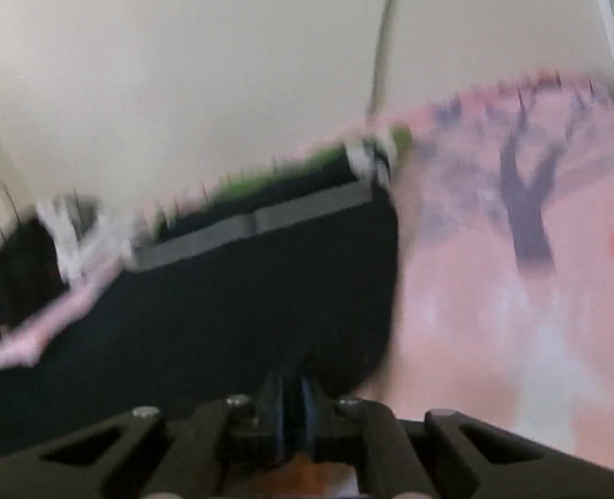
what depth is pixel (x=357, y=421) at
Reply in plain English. Somewhere near 8.8 centimeters.
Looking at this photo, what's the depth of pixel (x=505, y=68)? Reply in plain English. It's roughly 51.5 centimeters from the lens.
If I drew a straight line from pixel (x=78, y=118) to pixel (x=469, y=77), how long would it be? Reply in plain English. I get 73.2 centimeters.
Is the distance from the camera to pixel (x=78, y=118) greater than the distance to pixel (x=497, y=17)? Yes.
